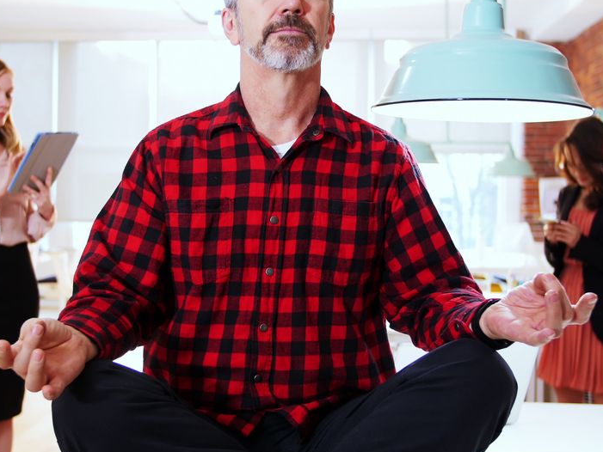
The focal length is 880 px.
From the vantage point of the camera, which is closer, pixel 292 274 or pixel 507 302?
pixel 507 302

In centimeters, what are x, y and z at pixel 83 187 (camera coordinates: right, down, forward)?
(-236, -41, 939)

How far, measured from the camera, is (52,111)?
368 inches

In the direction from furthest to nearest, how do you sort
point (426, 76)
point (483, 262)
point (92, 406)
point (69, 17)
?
1. point (69, 17)
2. point (483, 262)
3. point (426, 76)
4. point (92, 406)

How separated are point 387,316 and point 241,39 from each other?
60 cm

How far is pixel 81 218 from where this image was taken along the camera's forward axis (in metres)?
9.42

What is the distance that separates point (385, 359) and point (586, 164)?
6.80ft

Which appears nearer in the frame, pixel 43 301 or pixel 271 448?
pixel 271 448

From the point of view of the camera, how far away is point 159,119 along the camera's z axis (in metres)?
9.37

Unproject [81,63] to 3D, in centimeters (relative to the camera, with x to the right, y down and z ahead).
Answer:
(-237, -175, 933)

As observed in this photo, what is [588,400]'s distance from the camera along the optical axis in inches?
148

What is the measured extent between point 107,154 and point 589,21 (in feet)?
16.3

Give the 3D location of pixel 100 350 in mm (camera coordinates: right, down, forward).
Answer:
(-318, 197, 1375)

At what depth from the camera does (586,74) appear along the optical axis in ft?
27.2

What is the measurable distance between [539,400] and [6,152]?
2473 millimetres

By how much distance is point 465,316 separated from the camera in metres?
1.41

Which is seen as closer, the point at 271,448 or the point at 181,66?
the point at 271,448

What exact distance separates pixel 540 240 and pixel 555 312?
799 cm

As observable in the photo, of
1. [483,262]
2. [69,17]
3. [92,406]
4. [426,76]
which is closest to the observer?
[92,406]

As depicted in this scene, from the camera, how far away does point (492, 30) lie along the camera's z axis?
4.88 ft

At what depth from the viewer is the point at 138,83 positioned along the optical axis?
940 cm

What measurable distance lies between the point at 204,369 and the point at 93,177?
8.12m

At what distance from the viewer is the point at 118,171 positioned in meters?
9.42
